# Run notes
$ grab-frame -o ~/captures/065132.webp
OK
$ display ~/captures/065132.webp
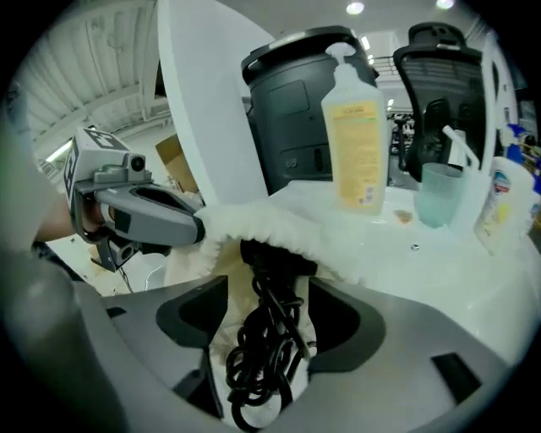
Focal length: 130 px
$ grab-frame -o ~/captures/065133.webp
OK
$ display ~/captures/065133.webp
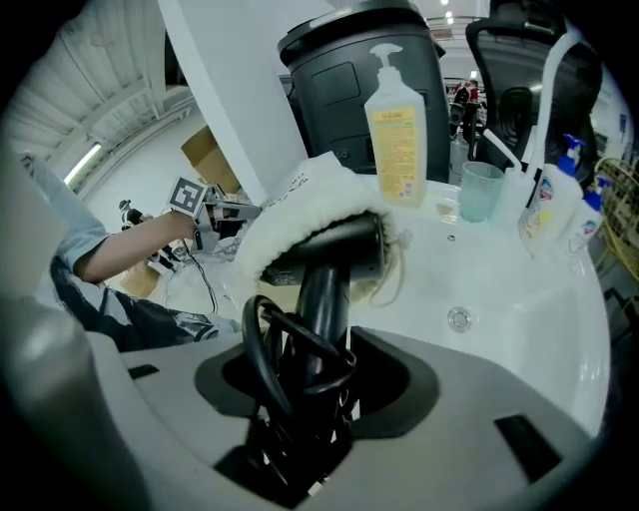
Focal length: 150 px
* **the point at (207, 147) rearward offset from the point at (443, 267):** 29.0 in
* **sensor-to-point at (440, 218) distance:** 10.0 in
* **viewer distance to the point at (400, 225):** 12.3 in
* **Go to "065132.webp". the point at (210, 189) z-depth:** 17.3 in
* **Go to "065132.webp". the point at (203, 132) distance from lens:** 13.8 in
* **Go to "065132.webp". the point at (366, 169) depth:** 6.7 in
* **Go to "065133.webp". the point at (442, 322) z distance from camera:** 9.9 in
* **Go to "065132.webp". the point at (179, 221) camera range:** 3.2 in
